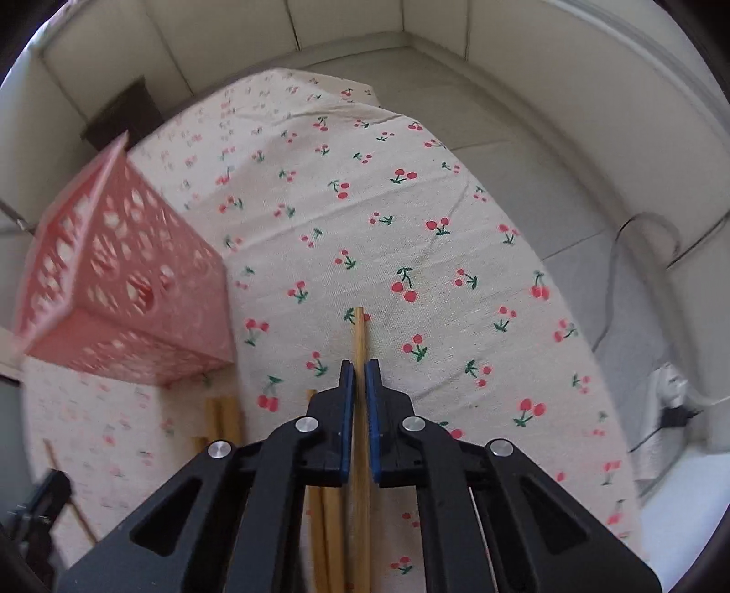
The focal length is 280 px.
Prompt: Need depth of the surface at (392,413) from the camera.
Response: around 0.084 m

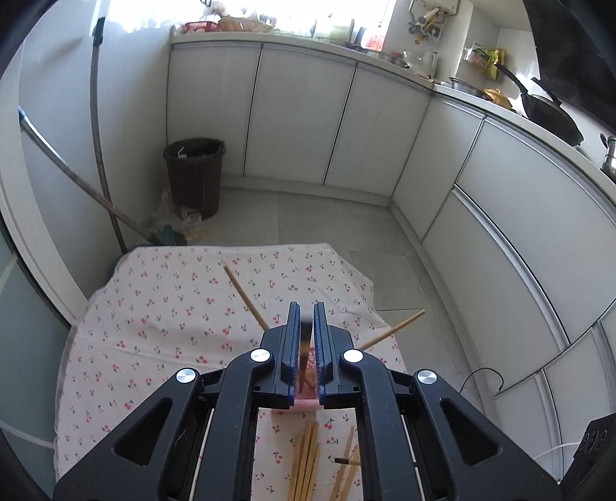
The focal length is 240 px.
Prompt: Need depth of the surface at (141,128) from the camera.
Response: around 0.631 m

